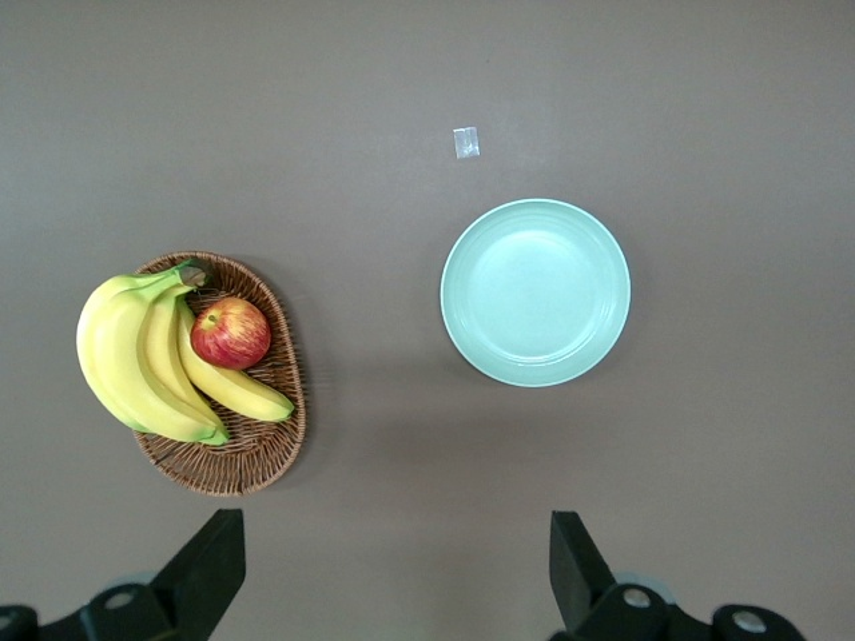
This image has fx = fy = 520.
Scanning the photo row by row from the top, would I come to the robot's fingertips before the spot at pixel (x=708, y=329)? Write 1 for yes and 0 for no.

0

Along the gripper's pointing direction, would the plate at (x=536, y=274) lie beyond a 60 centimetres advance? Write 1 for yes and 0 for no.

0

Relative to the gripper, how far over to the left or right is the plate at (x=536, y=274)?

12.2 centimetres right

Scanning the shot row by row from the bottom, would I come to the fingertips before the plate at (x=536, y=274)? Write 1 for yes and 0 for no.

1

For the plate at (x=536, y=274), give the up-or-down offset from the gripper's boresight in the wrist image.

8.3 centimetres up

